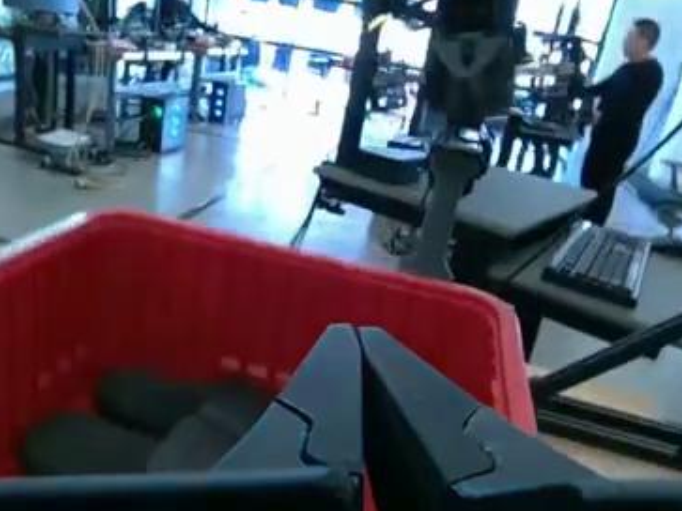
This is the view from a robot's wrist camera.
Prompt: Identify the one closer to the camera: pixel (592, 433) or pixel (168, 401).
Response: pixel (168, 401)

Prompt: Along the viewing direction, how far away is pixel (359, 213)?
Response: 142.3 cm

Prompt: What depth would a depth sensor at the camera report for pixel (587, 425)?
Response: 78.9 cm

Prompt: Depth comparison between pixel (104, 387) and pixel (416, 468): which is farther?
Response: pixel (104, 387)

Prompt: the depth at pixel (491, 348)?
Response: 52.3 cm

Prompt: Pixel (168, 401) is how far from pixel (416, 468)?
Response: 54.9 cm

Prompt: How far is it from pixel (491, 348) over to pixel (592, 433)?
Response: 34.5 cm

